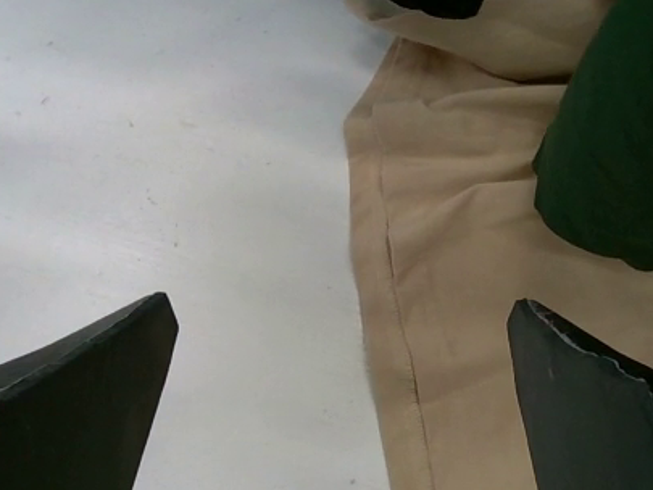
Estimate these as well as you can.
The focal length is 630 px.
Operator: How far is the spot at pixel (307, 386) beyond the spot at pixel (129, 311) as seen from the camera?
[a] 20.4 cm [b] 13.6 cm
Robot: a
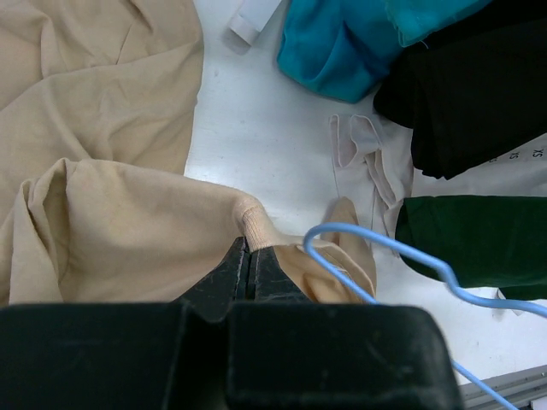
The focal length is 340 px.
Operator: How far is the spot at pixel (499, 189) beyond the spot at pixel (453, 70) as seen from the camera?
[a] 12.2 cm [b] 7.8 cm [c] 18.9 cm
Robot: a
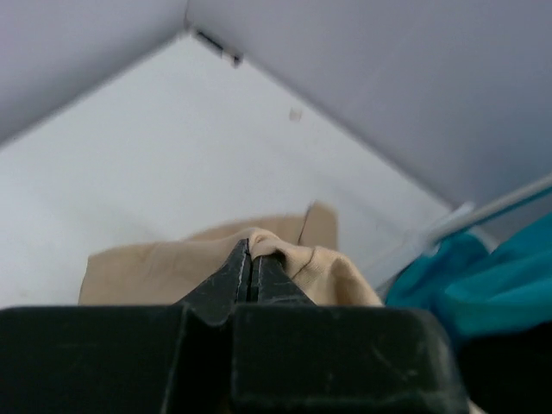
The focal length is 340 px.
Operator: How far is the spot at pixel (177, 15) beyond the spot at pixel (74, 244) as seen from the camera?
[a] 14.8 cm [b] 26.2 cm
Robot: b
